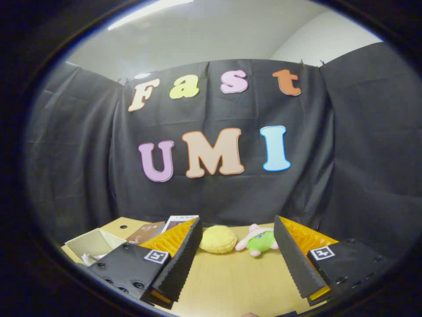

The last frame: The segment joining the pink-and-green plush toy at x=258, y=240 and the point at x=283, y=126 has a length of 76.2 cm.
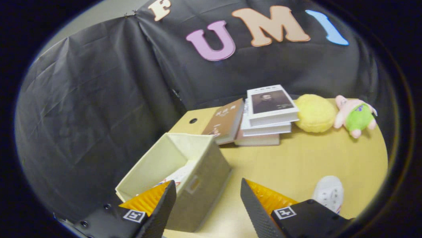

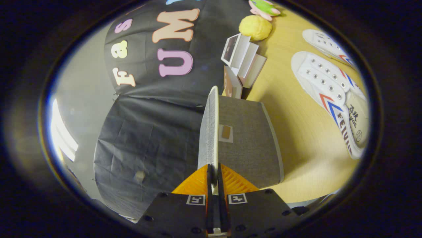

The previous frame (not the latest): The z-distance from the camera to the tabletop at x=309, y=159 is 28.4 cm.
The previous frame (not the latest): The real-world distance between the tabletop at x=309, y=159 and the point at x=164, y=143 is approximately 45.3 cm.
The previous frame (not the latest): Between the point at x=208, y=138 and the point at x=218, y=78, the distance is 69.2 cm.
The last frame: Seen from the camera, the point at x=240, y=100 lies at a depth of 28.6 cm.
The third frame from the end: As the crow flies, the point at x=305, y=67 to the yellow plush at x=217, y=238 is 142.2 cm.
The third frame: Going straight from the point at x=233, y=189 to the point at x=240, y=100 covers 25.7 cm.
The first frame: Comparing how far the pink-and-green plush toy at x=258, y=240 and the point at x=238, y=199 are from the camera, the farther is the point at x=238, y=199.
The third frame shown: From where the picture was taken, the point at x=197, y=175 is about 10.6 cm away.
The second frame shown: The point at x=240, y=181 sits 32.5 cm from the camera.
